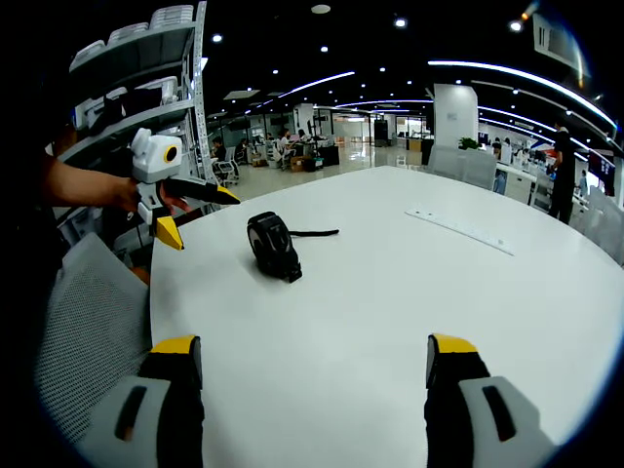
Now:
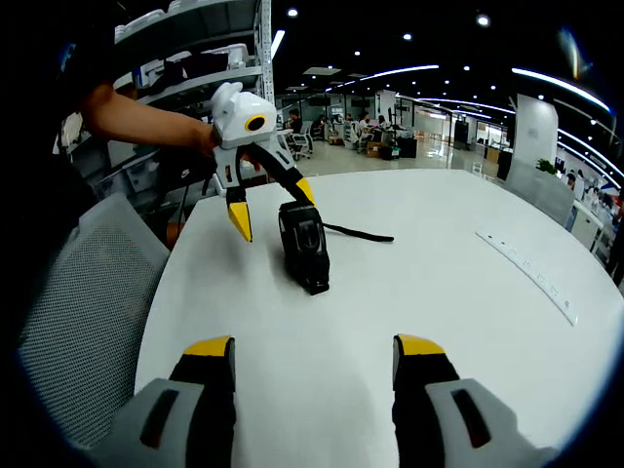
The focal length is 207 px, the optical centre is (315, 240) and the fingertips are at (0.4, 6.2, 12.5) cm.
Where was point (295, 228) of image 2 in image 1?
[268, 232]
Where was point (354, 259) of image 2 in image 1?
[311, 253]
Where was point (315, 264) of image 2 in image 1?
[286, 259]
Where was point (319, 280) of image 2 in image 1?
[293, 270]
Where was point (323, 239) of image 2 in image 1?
[289, 238]
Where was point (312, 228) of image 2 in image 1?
[281, 230]
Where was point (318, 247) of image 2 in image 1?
[287, 244]
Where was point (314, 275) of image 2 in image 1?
[288, 266]
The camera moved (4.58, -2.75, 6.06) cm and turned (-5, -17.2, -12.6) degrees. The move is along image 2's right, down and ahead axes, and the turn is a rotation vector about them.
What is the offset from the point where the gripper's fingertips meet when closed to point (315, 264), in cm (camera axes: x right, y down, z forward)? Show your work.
Match in image 1: (286, 259)
Lens distortion: small
With the camera's turn undone = (286, 259) rotated by (5, 17.2, 12.6) degrees = (347, 241)
Shift in x = 347 - 315 = 32 px
Pixels from centre = 347 - 315 = 32 px
Depth = (focal length * move right - pixels from centre * move ahead) / shift = (207 * 4.58 - 32 * 6.06) / 32 = (948.06 - 193.92) / 32 = 754.14 / 32 = 23.6 cm
Right of the camera = (x - centre x) * depth / focal length = (315 - 315) * 23.6 / 207 = 0.0 cm
Down from the camera = (y - centre y) * depth / focal length = (264 - 240) * 23.6 / 207 = 2.7 cm
From the fingertips = (right, down, depth) - fingertips = (0.0, 2.7, 23.6) - (0.4, 6.2, 12.5) = (-0.4, -3.5, 11.1) cm
Between the fingers? no
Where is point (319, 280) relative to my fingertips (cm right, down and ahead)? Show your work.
Match in image 1: (293, 270)
Lens distortion: small
With the camera's turn undone = (293, 270) rotated by (5, 17.2, 12.6) degrees = (351, 253)
Shift in x = 351 - 319 = 32 px
Pixels from centre = 351 - 315 = 36 px
Depth = (focal length * move right - pixels from centre * move ahead) / shift = (207 * 4.58 - 36 * 6.06) / 32 = (948.06 - 218.16) / 32 = 729.9 / 32 = 22.8 cm
Right of the camera = (x - centre x) * depth / focal length = (319 - 315) * 22.8 / 207 = 0.4 cm
Down from the camera = (y - centre y) * depth / focal length = (280 - 240) * 22.8 / 207 = 4.4 cm
From the fingertips = (right, down, depth) - fingertips = (0.4, 4.4, 22.8) - (0.4, 6.2, 12.5) = (0.0, -1.8, 10.3) cm
Between the fingers? no
